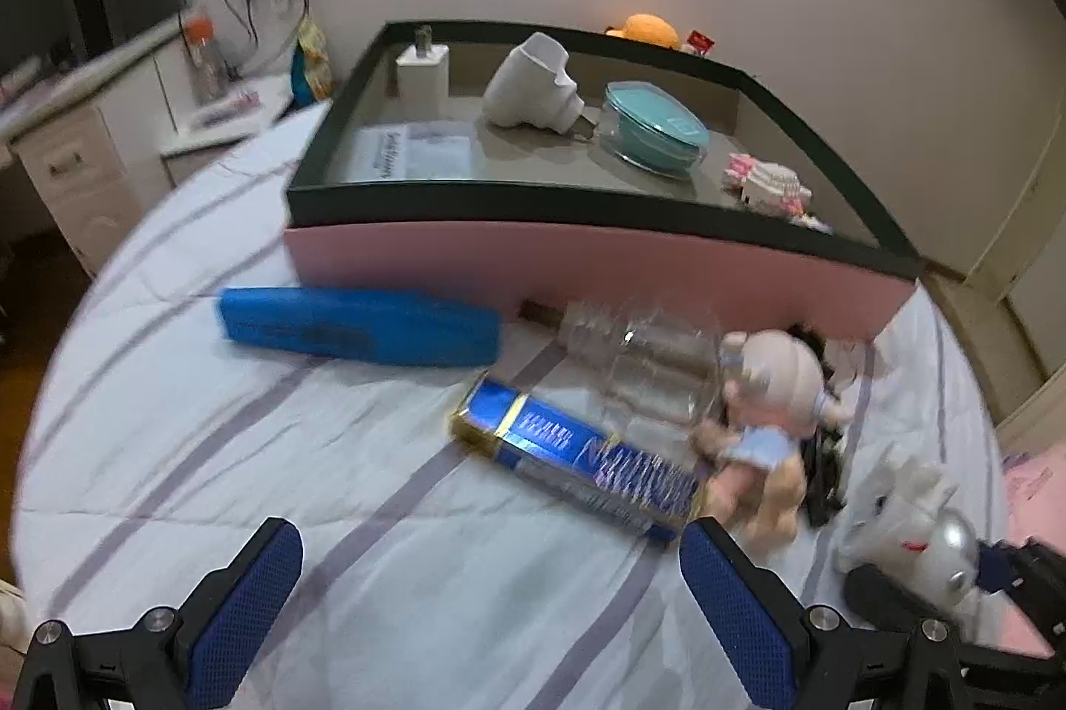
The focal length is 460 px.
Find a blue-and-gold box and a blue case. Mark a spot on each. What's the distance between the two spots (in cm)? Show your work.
Blue-and-gold box: at (572, 451), depth ≈ 13.0 cm
Blue case: at (357, 328), depth ≈ 14.6 cm
Difference across the image ≈ 7.7 cm
Depth difference = 14.6 - 13.0 = 1.6 cm
Distance = √(difference across the image² + depth difference²) = √(7.7² + 1.6²) = 7.9 cm
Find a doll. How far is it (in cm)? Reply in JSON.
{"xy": [757, 404], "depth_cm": 13.4}
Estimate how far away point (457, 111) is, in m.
0.26
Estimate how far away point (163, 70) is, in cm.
68.3
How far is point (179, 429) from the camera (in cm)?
13.4
